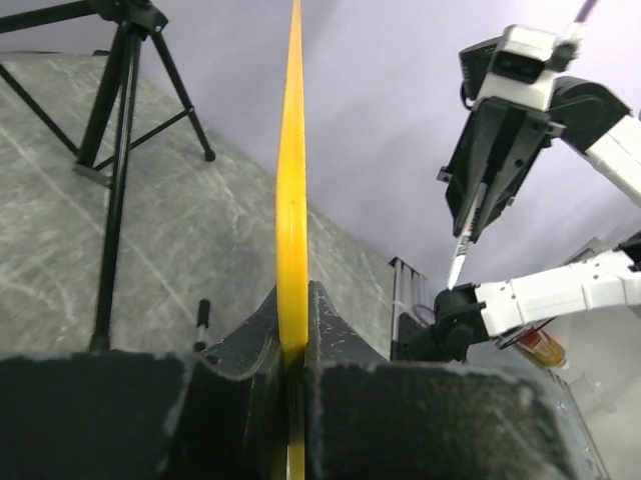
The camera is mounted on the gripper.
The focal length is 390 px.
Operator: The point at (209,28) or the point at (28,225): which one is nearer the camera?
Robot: Weighing the point at (209,28) against the point at (28,225) for camera distance, the nearer is the point at (28,225).
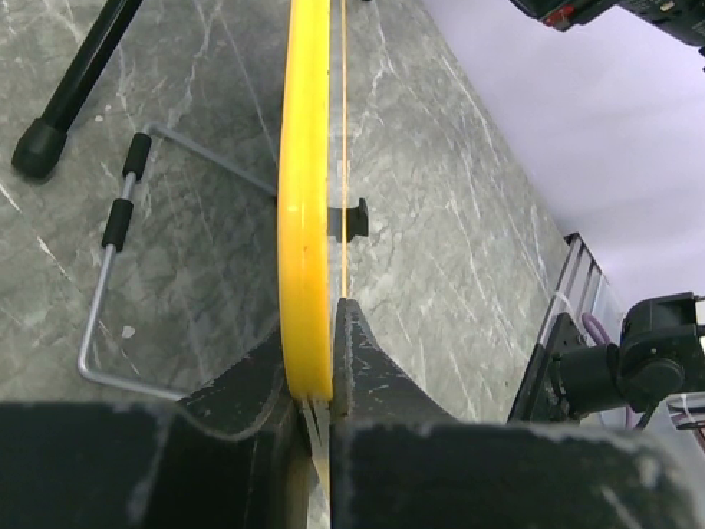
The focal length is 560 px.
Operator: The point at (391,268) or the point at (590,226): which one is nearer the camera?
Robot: Weighing the point at (391,268) against the point at (590,226) for camera distance, the nearer is the point at (391,268).
